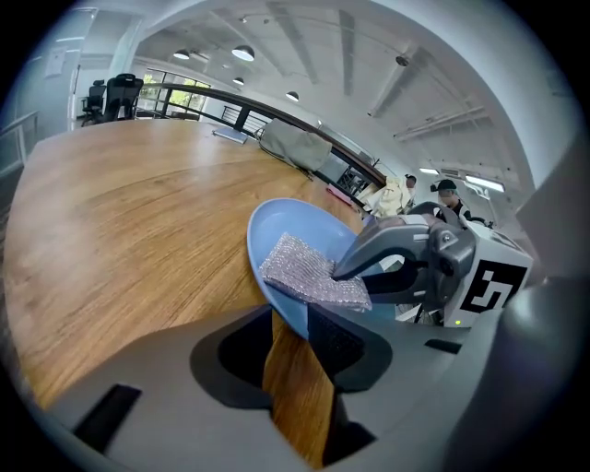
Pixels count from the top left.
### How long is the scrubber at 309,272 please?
I'd guess 0.107 m.

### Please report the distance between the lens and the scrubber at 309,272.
It's roughly 0.147 m from the lens.

